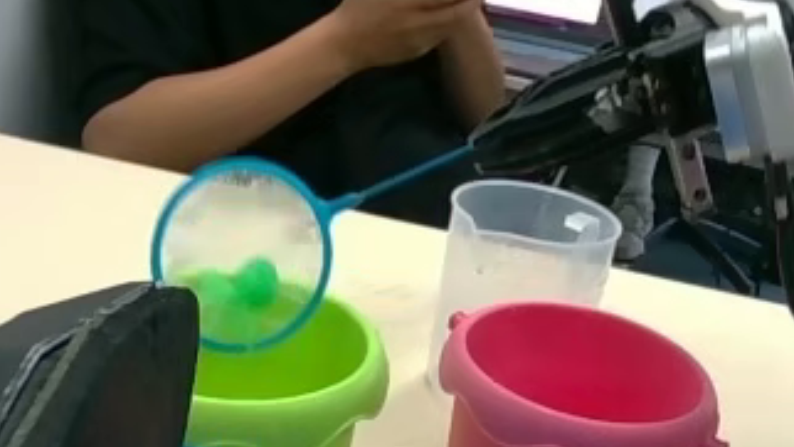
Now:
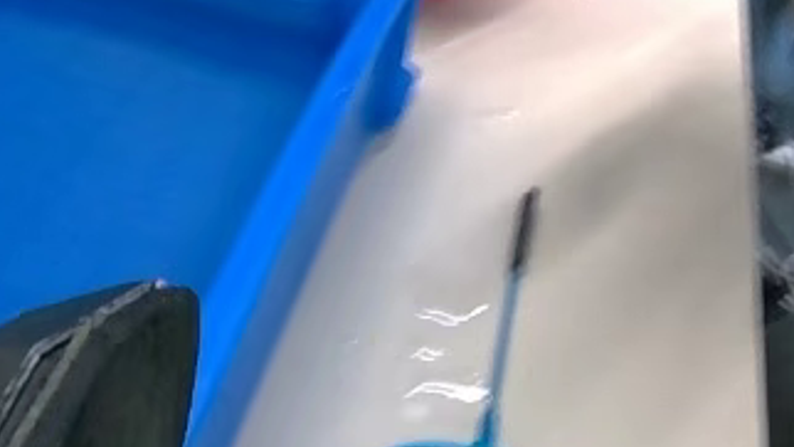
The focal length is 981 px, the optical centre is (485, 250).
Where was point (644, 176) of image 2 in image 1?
out of view
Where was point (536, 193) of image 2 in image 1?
out of view
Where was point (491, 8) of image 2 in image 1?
out of view
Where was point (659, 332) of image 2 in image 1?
out of view
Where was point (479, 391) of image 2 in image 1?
out of view
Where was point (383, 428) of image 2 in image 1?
out of view
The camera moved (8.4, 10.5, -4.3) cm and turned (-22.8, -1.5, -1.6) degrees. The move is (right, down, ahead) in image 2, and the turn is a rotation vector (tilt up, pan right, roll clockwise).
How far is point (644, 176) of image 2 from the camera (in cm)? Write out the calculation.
In image 1: out of view, so can't triangulate
Depth by eye: about 40.7 cm
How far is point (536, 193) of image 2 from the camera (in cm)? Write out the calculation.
In image 1: out of view, so can't triangulate
Depth by eye: about 38.4 cm
